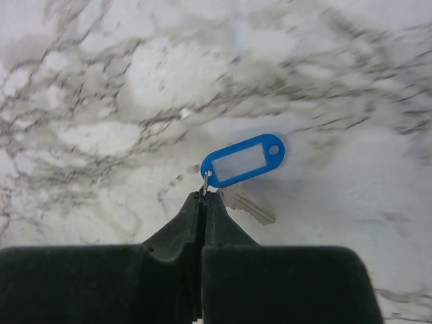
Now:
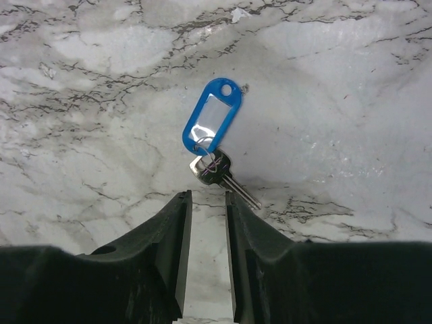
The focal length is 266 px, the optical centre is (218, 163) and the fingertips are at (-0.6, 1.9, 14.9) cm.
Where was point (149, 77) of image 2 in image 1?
[125, 158]
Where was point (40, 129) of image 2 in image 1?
[50, 195]
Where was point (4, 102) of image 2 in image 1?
[25, 175]
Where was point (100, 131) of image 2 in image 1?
[92, 198]
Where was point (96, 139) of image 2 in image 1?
[90, 204]
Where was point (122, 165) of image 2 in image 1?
[110, 226]
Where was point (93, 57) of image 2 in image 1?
[86, 143]
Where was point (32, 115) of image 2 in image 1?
[45, 185]
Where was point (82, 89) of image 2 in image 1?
[79, 166]
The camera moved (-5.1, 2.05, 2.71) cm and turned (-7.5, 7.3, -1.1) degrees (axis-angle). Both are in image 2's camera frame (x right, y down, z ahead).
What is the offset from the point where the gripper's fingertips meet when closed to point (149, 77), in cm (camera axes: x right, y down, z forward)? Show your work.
Same point in image 1: (125, 158)
Lens distortion: small
Corrected for the turn = (125, 158) rotated by (7.5, -7.3, 1.1) degrees = (84, 119)
Disparity in x = 84 - 149 = -65 px
Pixels from centre = 84 - 218 = -134 px
Depth = (focal length · move right - pixels from centre · move ahead) / disparity = (266 · (-5.1) - (-134) · 2.71) / (-65) = (-1356.6 - (-363.14)) / (-65) = -993.46 / (-65) = 15.3 cm
Right of the camera = (x - centre x) · depth / focal length = (149 - 218) · 15.3 / 266 = -4.0 cm
Down from the camera = (y - centre y) · depth / focal length = (77 - 163) · 15.3 / 266 = -4.9 cm
From the fingertips = (right, down, depth) - fingertips = (-4.0, -4.9, 15.3) - (-0.6, 1.9, 14.9) = (-3.4, -6.8, 0.4) cm
Between the fingers? no
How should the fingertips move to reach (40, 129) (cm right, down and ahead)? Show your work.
Same point in image 1: (50, 195)
Lens distortion: small
Corrected for the turn = (50, 195) rotated by (7.5, -7.3, 1.1) degrees = (-1, 158)
Disparity in x = -1 - 40 = -41 px
Pixels from centre = -1 - 218 = -219 px
Depth = (focal length · move right - pixels from centre · move ahead) / disparity = (266 · (-5.1) - (-219) · 2.71) / (-41) = (-1356.6 - (-593.49)) / (-41) = -763.11 / (-41) = 18.6 cm
Right of the camera ≈ -12.6 cm
Down from the camera ≈ -2.5 cm
From the fingertips = (right, down, depth) - fingertips = (-12.6, -2.5, 18.6) - (-0.6, 1.9, 14.9) = (-12.0, -4.4, 3.7) cm
Between the fingers? no
